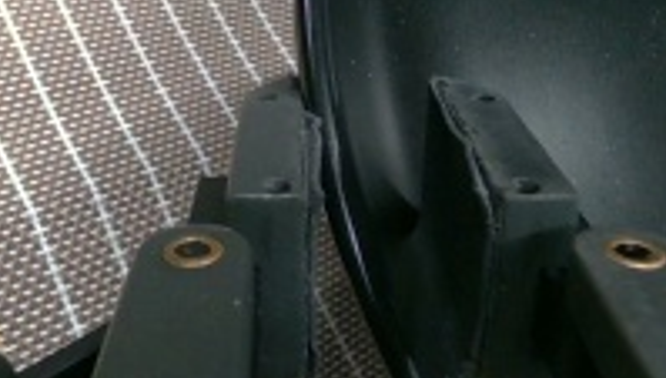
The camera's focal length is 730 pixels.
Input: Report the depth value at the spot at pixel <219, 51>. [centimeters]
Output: Around 17.6 cm.
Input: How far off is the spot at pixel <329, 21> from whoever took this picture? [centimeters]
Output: Around 10.9 cm.
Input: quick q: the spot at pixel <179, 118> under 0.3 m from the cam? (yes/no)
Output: Yes.
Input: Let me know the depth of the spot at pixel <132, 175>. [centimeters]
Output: Around 15.1 cm.
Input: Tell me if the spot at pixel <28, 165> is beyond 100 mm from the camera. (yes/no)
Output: Yes.
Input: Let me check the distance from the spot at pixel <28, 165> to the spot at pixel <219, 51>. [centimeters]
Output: Around 5.6 cm.
